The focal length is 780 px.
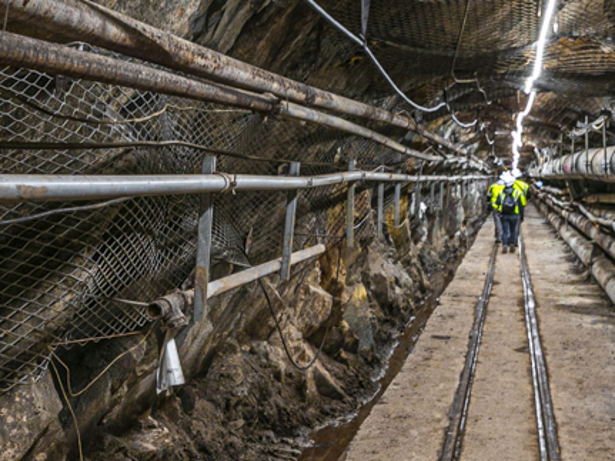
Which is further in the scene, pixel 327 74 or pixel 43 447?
pixel 327 74

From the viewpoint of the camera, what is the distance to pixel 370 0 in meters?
5.96

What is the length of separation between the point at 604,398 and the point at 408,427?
2.05 meters

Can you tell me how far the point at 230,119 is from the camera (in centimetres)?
490

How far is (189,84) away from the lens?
3.07 metres

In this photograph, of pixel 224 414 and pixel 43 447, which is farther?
pixel 224 414

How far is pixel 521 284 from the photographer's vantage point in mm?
15380

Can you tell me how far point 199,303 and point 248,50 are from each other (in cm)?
232

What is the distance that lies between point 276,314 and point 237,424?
977 millimetres

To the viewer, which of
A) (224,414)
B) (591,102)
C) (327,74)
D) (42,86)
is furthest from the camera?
(591,102)

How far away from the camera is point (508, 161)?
43.4 metres

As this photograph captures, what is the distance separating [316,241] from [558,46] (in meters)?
4.10

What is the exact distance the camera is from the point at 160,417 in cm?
508

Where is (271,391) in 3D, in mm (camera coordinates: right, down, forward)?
(-314, 1336, 6398)

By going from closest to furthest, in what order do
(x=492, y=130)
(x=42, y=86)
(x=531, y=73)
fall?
(x=42, y=86)
(x=531, y=73)
(x=492, y=130)

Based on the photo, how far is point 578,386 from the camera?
7.66 metres

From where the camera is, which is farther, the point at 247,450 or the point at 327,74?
the point at 327,74

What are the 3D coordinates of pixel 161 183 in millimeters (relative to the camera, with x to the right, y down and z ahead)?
(-592, -186, 3095)

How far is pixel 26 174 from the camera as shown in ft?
7.57

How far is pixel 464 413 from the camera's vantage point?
6703 millimetres

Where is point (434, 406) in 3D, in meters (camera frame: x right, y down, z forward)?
(1.09, 1.54, 6.90)

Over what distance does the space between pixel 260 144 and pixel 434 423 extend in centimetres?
266

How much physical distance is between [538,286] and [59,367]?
41.0 feet
